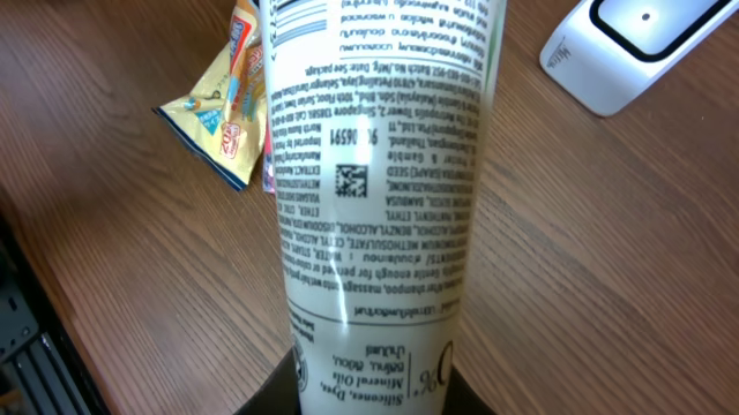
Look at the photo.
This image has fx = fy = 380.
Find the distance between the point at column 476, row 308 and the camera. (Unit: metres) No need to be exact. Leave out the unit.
0.35
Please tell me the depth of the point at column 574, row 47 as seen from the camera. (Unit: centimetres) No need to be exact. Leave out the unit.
32
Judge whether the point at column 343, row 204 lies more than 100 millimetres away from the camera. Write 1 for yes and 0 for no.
0
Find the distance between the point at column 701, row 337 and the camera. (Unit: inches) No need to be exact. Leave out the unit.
12
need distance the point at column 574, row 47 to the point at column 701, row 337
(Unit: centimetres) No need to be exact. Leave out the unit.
27
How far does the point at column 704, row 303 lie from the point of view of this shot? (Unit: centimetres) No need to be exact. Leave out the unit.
32
